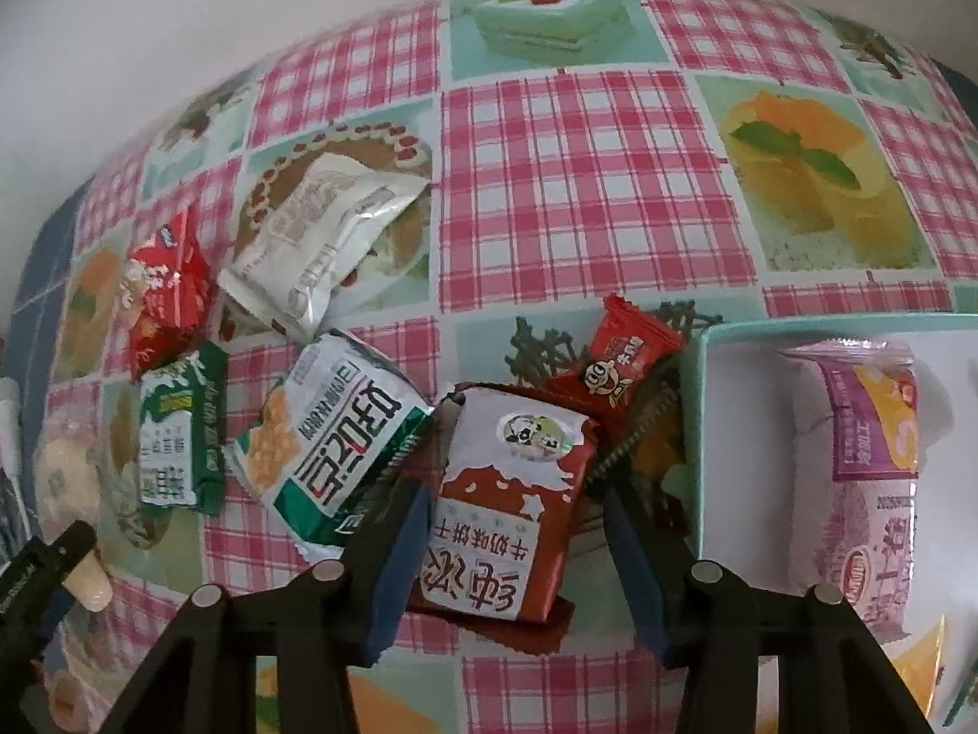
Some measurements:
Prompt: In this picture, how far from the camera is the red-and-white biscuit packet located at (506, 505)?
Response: Maybe 11.3 cm.

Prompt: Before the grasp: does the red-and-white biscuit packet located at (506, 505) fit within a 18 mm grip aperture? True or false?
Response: False.

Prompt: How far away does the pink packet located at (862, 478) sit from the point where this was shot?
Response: The depth is 8.6 cm.

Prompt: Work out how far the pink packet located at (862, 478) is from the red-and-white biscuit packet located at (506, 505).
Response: Around 10.1 cm.

